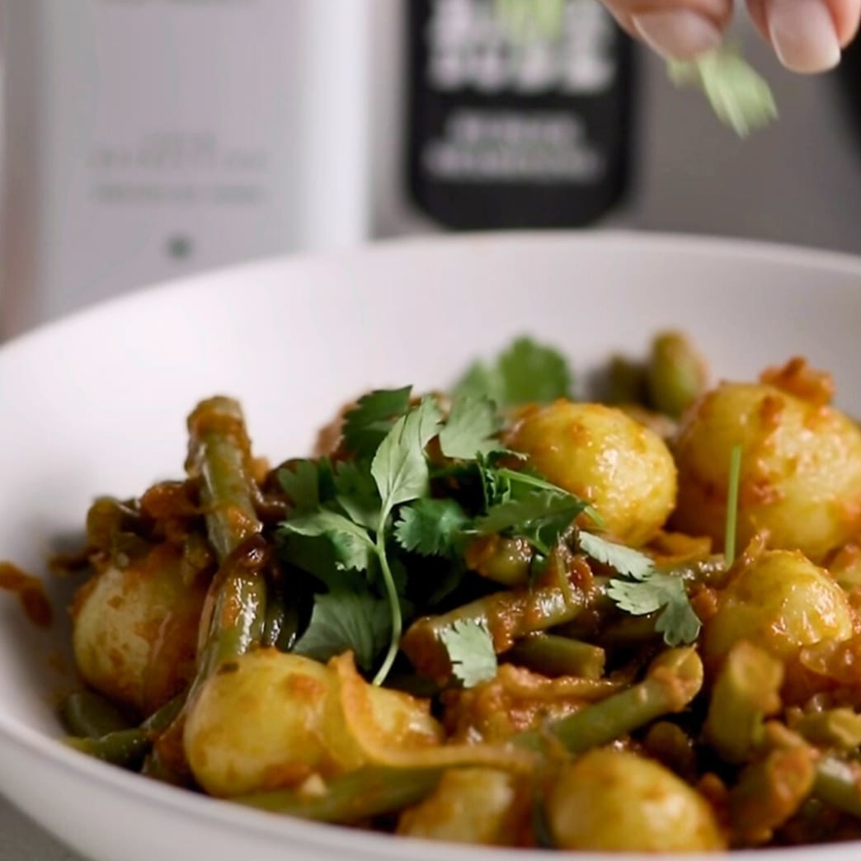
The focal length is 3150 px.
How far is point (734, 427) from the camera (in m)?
0.51
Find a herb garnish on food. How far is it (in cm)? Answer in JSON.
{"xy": [441, 515], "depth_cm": 46.6}
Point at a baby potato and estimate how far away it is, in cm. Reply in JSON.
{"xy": [294, 725], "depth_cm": 43.0}
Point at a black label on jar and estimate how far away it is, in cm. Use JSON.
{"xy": [512, 95], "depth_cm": 75.3}
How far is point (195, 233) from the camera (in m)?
0.70
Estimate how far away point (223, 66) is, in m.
0.69
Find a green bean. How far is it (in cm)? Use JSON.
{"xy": [551, 738], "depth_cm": 43.5}
